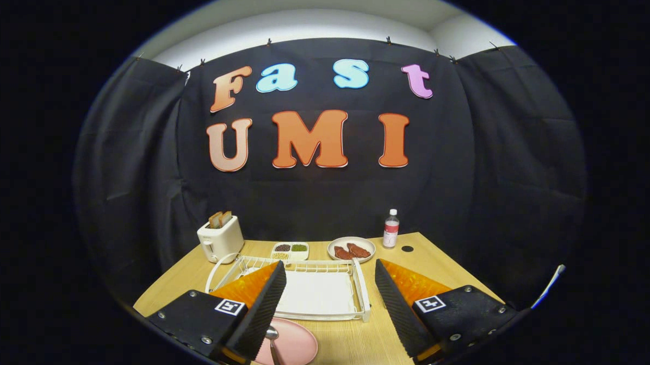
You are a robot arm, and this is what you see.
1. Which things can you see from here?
I can see a toaster with bread, a white rack, a plate of food, a bottle, a pink plate, a wooden table, a black curtain and colourful letters.
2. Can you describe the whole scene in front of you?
I'm looking at a light wooden table with a white toaster holding bread, a white rack, a plate of reddish-brown food, a bottle and a pink plate on it. Behind the table hangs a black curtain with colourful letters spelling "Fast UMI". My two gripper fingers, with orange parts and black-and-white markers, reach in from the bottom.
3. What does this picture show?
It shows a wooden table with a toaster, a white rack and some food on it, in front of a black curtain with the words "Fast UMI", seen between two gripper fingers.
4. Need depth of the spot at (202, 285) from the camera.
0.372 m
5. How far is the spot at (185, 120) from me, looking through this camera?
0.728 m
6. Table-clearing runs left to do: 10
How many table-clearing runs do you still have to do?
I have 10 table-clearing runs left to do.
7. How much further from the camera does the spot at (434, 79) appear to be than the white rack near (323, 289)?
0.302 m
